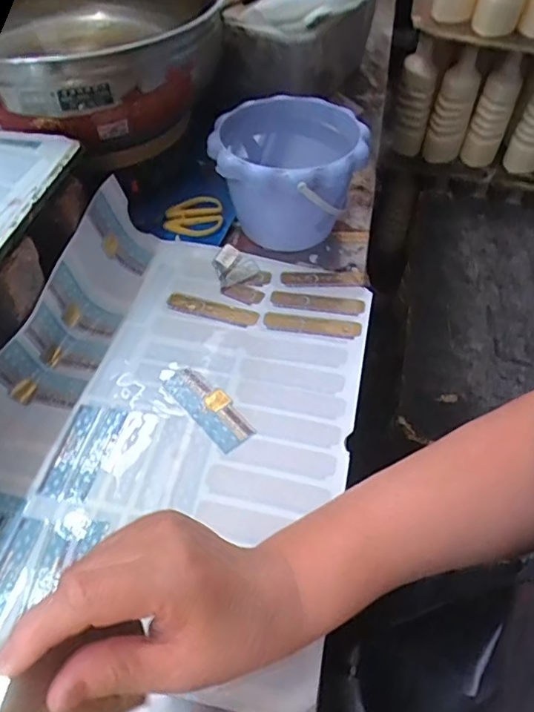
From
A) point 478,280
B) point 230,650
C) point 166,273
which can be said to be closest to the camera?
point 230,650

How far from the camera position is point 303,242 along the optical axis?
57.2 cm

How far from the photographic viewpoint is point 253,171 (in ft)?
1.62

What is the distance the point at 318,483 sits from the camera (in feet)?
1.39

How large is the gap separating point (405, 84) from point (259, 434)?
3.159 feet

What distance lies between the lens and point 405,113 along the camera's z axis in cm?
116.7

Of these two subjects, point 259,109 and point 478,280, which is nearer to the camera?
point 259,109

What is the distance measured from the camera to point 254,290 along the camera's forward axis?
0.55 metres

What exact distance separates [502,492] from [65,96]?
453 millimetres

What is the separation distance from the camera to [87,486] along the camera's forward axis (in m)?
0.42

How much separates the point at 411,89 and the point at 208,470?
3.213ft

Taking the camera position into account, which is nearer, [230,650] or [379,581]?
[230,650]

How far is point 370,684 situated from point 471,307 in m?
0.68

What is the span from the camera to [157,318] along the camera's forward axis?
0.52 meters

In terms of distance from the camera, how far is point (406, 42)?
1.04 metres

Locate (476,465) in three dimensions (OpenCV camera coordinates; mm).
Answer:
(125, 65, 328)

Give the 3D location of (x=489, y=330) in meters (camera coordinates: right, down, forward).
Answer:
(0.360, -0.041, 0.885)

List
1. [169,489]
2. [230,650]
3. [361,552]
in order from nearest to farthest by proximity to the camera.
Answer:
[230,650], [361,552], [169,489]

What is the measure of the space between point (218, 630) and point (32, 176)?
0.38 metres

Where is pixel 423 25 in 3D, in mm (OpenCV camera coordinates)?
(280, -593, 984)

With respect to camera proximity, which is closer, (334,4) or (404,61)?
(334,4)

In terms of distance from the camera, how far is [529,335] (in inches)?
34.68

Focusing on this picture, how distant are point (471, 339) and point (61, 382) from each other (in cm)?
64.0
